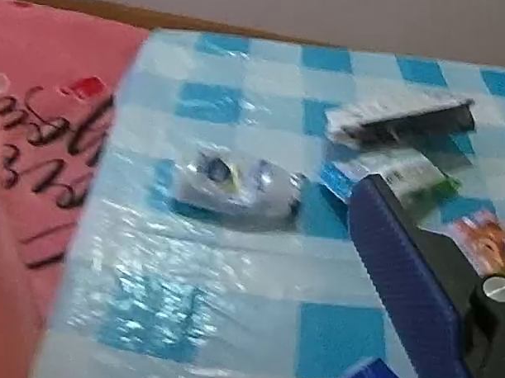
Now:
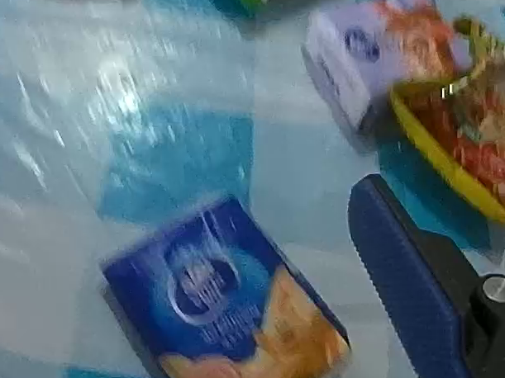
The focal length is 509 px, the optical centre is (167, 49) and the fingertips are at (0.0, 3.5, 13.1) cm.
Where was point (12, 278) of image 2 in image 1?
out of view
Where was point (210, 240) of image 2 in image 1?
out of view
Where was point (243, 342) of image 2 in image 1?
out of view
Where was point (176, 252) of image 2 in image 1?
out of view
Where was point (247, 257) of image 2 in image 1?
out of view
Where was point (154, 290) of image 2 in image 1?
out of view
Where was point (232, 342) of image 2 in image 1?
out of view
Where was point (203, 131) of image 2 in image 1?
[356, 319]
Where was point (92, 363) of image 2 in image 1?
out of view
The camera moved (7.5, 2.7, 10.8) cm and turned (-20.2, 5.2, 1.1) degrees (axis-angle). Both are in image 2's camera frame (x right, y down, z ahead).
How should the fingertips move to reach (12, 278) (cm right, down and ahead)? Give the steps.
Match in image 1: out of view, so can't triangulate
Depth by eye ≈ 15.9 cm
Right of the camera ≈ -5.4 cm
Down from the camera ≈ 8.0 cm
Offset = (right, down, depth) − fingertips = (-5.4, 8.0, 15.9) − (0.0, 3.5, 13.1) = (-5.4, 4.5, 2.8) cm
Between the fingers? no
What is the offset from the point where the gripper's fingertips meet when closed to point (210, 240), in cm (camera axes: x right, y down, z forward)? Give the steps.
Match in image 1: out of view, so can't triangulate
Depth by eye ≈ 16.3 cm
Right of the camera ≈ 1.5 cm
Down from the camera ≈ 6.4 cm
Offset = (right, down, depth) − fingertips = (1.5, 6.4, 16.3) − (0.0, 3.5, 13.1) = (1.5, 2.9, 3.2) cm
Between the fingers? no
